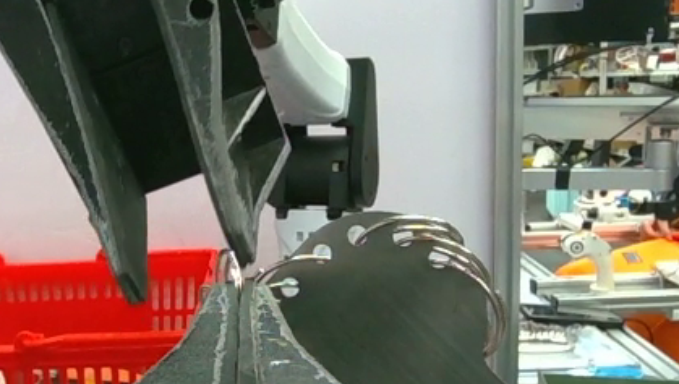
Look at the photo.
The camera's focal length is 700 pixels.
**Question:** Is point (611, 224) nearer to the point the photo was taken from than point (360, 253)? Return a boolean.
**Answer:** false

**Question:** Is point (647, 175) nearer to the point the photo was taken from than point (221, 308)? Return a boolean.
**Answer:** false

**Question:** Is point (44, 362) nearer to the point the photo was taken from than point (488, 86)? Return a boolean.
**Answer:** true

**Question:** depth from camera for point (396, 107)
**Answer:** ~87.8 cm

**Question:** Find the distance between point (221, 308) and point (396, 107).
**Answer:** ~77.0 cm

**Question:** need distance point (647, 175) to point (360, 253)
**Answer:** ~91.5 cm

